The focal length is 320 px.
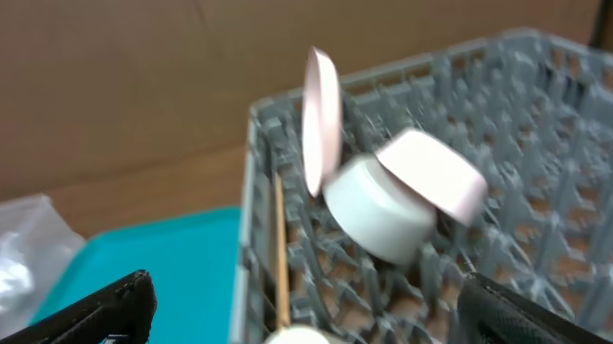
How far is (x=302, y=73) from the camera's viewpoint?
1.961 feet

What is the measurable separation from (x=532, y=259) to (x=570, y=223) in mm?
65

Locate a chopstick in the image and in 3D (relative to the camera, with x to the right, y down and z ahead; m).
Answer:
(280, 253), at (-0.031, 0.100, 0.392)

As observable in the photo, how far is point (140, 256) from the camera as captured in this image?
0.481 meters

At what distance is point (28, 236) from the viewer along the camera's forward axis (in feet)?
1.424

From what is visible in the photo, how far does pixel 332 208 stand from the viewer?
312 mm

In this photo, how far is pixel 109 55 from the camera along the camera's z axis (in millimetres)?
558

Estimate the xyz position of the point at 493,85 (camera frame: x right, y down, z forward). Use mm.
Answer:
(313, -144, 528)

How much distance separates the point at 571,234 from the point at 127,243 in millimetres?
598

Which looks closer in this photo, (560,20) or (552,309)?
(552,309)

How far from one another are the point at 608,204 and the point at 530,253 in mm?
90

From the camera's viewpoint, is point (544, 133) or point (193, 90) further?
point (193, 90)

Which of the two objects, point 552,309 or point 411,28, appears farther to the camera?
point 411,28

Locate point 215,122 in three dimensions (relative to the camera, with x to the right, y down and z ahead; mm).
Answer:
(-186, -102, 647)

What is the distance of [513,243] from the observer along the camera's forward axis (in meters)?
0.334

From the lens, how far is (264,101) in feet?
2.055

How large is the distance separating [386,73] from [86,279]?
0.580m

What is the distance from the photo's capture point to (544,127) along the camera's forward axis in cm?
45.2
